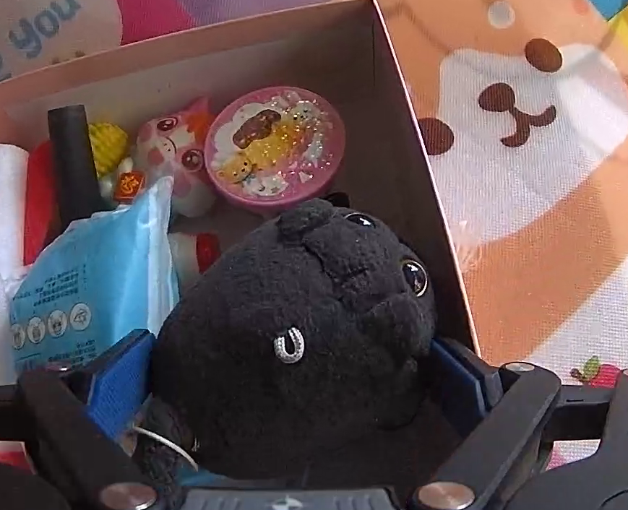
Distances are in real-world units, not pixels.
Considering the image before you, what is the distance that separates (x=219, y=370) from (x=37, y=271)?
0.328ft

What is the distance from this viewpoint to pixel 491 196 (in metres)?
0.23

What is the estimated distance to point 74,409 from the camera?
7.8 cm

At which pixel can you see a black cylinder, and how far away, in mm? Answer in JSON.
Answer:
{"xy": [73, 156], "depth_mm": 208}

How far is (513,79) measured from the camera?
25.7cm

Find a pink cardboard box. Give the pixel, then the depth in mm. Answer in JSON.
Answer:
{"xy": [383, 120], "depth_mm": 207}

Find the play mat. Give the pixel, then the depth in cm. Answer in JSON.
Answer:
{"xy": [603, 84], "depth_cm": 25.4}

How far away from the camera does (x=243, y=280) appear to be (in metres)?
0.12

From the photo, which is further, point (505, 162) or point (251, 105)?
point (505, 162)

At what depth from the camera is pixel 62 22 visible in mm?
249

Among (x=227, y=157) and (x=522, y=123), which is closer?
(x=227, y=157)

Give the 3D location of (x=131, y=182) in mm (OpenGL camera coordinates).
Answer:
(-78, 30, -219)

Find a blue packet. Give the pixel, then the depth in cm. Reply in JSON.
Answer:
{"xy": [91, 279], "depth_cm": 16.5}

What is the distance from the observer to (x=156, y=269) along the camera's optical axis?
6.86 inches

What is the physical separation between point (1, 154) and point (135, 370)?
150mm

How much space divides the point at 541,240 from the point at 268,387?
0.516ft

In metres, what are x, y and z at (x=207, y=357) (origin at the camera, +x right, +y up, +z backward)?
(-0.024, -0.023, -0.118)

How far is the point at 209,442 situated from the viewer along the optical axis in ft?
0.39

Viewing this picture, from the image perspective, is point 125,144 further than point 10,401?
Yes

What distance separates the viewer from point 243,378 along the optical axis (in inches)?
4.55

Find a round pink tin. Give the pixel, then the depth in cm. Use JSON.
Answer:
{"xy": [274, 152], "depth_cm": 20.2}

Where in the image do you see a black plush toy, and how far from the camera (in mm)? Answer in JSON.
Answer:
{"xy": [308, 330], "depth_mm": 114}

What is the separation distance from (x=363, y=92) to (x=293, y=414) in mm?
145
